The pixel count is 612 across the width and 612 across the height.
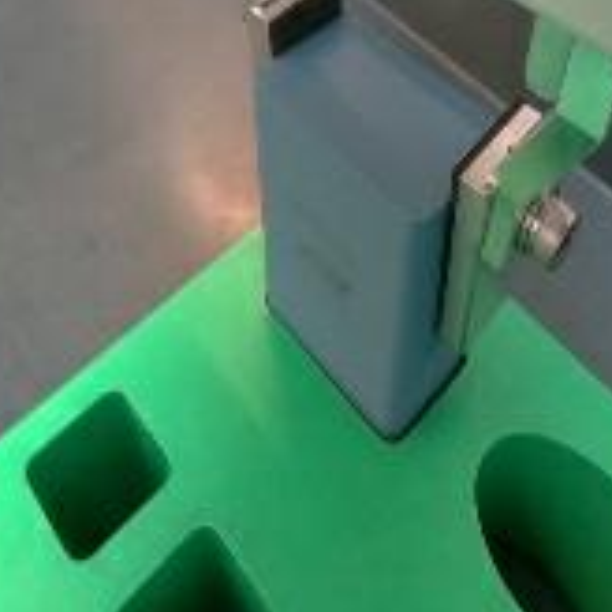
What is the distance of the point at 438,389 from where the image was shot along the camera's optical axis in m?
0.150

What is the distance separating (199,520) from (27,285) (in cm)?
13.8

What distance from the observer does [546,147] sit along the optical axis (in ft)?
0.328

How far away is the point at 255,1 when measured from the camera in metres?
0.131

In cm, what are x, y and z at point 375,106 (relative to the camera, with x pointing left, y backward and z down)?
(-1.5, -12.4, -3.1)

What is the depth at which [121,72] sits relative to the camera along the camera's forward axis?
30.4cm

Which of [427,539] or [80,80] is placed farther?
[80,80]

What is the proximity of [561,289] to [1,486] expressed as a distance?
206 mm

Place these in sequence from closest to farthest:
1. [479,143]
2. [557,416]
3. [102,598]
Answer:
[479,143]
[102,598]
[557,416]

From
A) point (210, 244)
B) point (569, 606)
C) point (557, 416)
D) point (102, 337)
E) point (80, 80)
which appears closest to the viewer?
point (557, 416)

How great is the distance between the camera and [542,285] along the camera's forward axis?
237 mm

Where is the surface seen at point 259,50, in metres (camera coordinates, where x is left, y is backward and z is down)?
(0.010, -0.134, -0.043)

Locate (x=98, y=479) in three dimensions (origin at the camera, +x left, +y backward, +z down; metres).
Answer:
(0.059, -0.170, 0.038)

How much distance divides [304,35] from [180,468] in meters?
0.083

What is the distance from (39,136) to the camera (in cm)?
28.0

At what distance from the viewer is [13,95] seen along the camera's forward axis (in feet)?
0.966

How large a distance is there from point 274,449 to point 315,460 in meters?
0.011

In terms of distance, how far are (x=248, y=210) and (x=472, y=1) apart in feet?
0.455

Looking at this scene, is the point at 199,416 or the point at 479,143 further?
the point at 199,416

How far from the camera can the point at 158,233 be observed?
25.1 centimetres

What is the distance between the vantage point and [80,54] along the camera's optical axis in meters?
0.311

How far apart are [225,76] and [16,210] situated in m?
0.110
